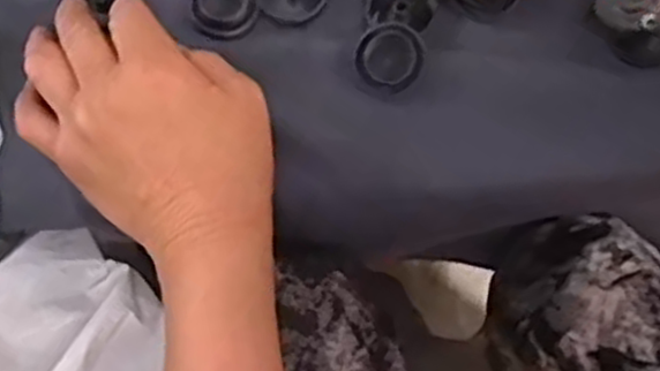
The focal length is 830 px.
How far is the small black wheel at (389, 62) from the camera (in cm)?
38.6
